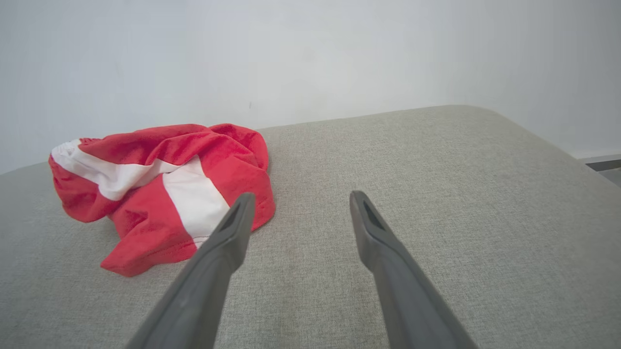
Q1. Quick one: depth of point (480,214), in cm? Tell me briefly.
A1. Roughly 21.0 cm.

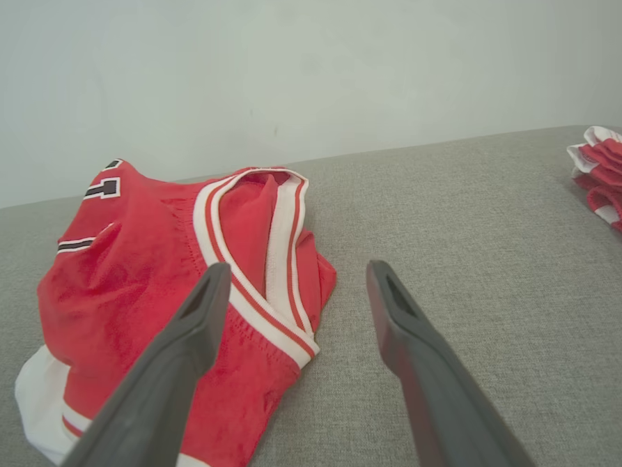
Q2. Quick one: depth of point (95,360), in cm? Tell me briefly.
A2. Roughly 15.2 cm.

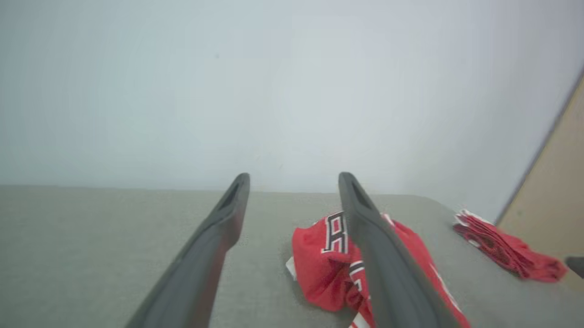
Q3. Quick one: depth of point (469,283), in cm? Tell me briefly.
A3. Roughly 32.3 cm.

